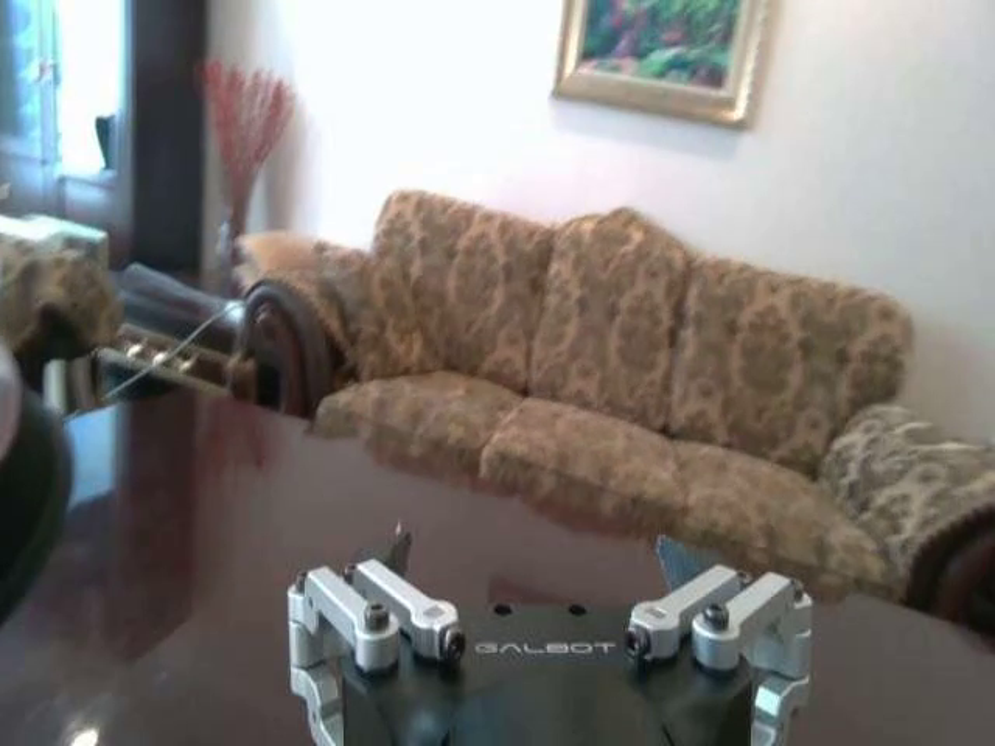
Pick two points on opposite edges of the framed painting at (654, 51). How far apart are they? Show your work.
Physical span ≈ 78.7 cm
Edge pixels: (561, 40), (757, 64)
Span in pixels = √((757 - 561)² + (64 - 40)²) = 197 px
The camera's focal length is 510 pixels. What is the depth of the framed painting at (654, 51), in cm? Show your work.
Depth = focal length × physical span / span in pixels = 510 × 78.7 / 197 = 203.7 cm
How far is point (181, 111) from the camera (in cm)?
246.7
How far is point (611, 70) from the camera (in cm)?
212.7
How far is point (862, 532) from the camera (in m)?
1.334
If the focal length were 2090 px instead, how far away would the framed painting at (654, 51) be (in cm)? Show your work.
Depth = focal length × physical span / span in pixels = 2090 × 78.7 / 197 = 834.9 cm
